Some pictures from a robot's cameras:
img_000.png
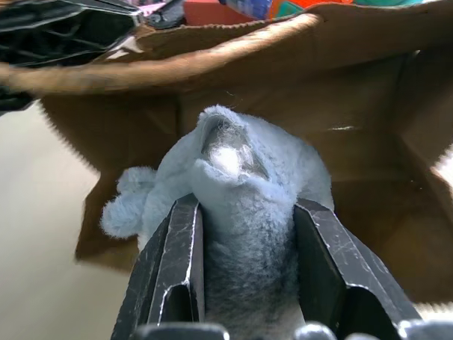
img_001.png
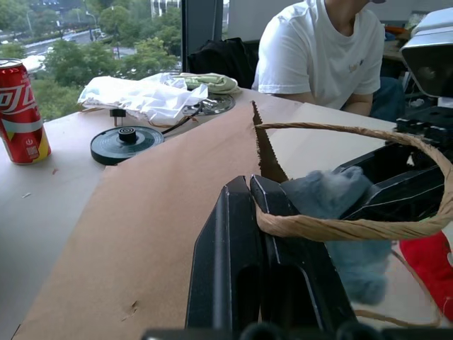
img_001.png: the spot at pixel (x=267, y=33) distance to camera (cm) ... 84.9
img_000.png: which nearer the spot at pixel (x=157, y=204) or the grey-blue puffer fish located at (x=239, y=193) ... grey-blue puffer fish located at (x=239, y=193)
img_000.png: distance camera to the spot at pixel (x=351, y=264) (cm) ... 6.2
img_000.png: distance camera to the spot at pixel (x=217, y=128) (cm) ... 8.9
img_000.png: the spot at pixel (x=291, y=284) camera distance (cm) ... 8.0
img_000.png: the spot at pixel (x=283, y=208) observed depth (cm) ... 7.9
